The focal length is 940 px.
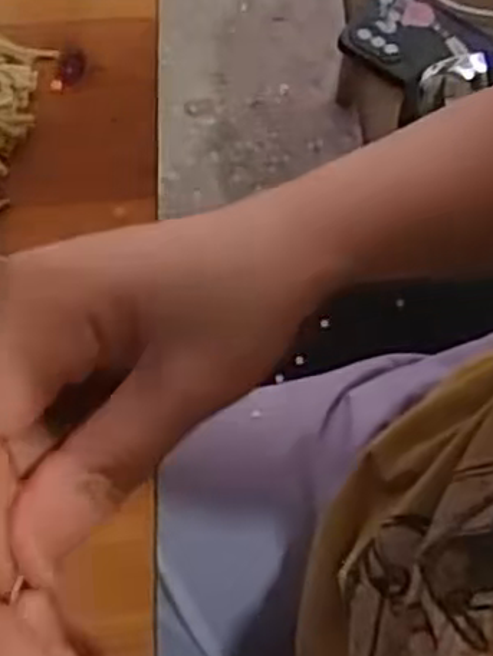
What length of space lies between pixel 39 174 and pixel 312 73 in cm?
85.6

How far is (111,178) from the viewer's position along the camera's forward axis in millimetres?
386

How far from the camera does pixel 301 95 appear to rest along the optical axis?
1.170m

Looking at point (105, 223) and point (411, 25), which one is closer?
point (105, 223)

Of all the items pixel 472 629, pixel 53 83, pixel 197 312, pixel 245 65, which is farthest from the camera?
pixel 245 65

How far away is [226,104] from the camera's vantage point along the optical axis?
115.9 cm

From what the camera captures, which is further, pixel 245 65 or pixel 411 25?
pixel 245 65

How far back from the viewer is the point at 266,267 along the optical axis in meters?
0.260

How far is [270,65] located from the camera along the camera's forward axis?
1.184 m

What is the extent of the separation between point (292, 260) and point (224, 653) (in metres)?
0.324

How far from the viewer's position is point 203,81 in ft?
3.815

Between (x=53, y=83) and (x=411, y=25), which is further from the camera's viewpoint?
(x=411, y=25)

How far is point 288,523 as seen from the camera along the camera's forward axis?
0.515 metres

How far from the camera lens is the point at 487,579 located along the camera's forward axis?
0.356 meters

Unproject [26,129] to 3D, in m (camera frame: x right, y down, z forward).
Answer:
(-0.092, -0.083, 0.385)

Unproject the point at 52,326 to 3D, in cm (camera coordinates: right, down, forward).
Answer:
(-4.6, -0.1, 22.3)

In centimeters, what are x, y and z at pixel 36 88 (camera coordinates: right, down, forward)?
(-9.0, -10.2, 39.3)

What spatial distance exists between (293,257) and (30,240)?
5.68 inches

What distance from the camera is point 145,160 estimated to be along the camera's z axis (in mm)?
389

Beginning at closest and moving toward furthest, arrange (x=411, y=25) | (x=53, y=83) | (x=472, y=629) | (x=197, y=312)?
(x=197, y=312) → (x=472, y=629) → (x=53, y=83) → (x=411, y=25)

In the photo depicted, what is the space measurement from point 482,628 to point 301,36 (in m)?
0.982

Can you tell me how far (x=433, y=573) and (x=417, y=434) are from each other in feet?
0.350

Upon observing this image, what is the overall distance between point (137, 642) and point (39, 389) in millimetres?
152
